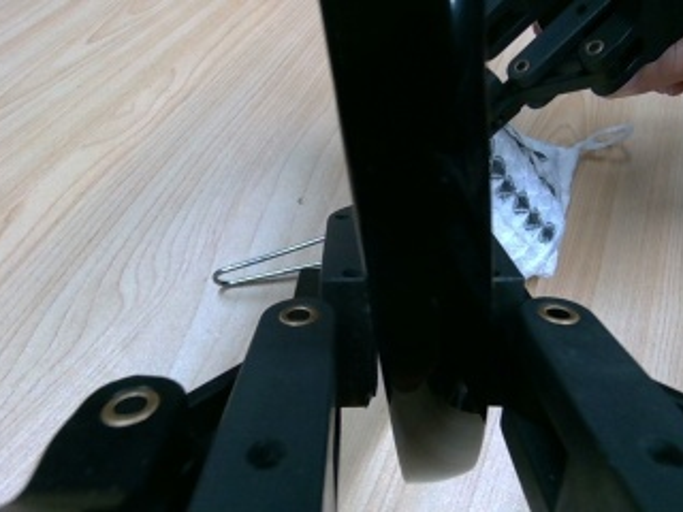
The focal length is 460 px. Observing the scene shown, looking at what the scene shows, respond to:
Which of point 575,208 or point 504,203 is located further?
point 575,208

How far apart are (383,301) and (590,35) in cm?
12.7

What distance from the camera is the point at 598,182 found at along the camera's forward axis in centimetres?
25.6

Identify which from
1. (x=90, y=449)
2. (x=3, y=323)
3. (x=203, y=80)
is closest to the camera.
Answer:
(x=90, y=449)

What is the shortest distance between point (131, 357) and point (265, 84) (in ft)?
0.586

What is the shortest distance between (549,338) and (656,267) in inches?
8.05

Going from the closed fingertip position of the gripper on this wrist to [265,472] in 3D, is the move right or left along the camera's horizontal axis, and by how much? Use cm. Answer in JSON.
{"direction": "left", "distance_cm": 2.5}

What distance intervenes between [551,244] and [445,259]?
0.158 meters

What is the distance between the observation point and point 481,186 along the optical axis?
0.196 feet

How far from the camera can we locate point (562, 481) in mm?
62

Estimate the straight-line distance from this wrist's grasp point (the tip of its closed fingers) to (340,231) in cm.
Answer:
1.9

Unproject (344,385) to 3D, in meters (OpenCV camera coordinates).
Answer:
(0.001, 0.023, 0.084)

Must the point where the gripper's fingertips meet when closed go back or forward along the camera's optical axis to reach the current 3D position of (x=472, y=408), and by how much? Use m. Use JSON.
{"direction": "back", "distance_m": 0.031}

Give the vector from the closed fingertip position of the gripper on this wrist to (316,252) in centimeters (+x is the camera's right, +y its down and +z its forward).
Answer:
(-2.8, -0.4, 11.5)

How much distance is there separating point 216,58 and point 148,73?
0.139 ft

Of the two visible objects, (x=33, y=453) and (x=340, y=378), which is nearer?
(x=340, y=378)

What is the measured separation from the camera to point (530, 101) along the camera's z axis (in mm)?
155

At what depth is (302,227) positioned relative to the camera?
23.3 cm

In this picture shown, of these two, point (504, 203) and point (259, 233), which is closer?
point (504, 203)

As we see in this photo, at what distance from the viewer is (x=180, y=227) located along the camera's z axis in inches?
9.09

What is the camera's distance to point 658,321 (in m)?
0.211

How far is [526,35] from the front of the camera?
0.324m

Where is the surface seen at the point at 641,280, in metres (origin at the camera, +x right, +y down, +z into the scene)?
(0.151, 0.012, 0.223)

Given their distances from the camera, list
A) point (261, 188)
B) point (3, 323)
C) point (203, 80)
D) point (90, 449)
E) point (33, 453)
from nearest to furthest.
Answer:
point (90, 449)
point (33, 453)
point (3, 323)
point (261, 188)
point (203, 80)

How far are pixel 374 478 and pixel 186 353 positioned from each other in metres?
0.092

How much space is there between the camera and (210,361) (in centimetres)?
19.6

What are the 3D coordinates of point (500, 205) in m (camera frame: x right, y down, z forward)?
(0.069, -0.022, 0.197)
